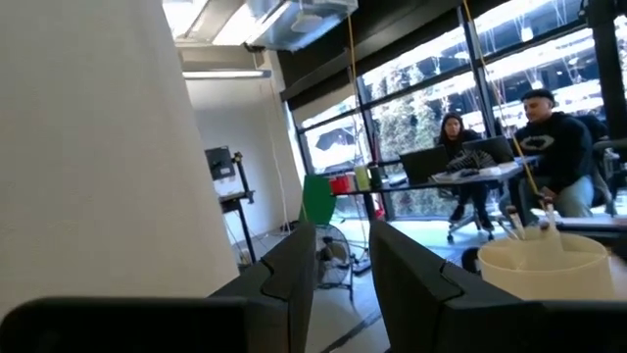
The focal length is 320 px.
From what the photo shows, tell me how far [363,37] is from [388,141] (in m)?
1.326

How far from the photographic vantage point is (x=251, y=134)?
4.656m

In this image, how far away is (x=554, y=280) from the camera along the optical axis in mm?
387

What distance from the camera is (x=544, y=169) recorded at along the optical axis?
7.188ft

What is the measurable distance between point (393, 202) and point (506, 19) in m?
2.335

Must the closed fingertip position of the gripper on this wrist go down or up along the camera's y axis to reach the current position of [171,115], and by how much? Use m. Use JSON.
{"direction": "up", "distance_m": 0.050}

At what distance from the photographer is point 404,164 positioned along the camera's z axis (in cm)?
267.1

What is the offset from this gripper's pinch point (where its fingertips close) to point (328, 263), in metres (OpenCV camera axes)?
(0.094, 0.695, 2.603)

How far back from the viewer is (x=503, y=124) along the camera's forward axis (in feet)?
10.258

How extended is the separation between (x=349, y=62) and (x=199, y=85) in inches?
78.22

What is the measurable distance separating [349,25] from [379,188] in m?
2.519

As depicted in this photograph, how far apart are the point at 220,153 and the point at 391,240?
3.194 meters

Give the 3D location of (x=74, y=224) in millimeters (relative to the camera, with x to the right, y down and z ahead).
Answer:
(-86, 16, 111)

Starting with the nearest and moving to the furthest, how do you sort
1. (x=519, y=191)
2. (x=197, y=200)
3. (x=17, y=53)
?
(x=17, y=53)
(x=197, y=200)
(x=519, y=191)

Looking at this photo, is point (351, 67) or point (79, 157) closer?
point (79, 157)

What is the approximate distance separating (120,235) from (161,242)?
0.016 meters

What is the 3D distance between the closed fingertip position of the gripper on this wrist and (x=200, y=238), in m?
0.077

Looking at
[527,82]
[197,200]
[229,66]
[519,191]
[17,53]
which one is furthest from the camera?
[229,66]

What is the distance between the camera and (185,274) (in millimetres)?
140

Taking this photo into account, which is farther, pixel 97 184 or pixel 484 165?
pixel 484 165

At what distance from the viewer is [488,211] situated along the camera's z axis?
2988mm

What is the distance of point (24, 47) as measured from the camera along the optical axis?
10.9 centimetres

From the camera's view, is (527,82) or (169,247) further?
(527,82)

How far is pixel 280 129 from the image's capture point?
16.388 ft

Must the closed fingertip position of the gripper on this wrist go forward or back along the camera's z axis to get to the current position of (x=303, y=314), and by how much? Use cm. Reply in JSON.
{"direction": "back", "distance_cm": 3.5}

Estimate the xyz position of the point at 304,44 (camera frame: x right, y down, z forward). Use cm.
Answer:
(-16.4, -180.1, 421.9)

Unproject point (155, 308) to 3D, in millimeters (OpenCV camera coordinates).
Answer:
(-18, 14, 34)
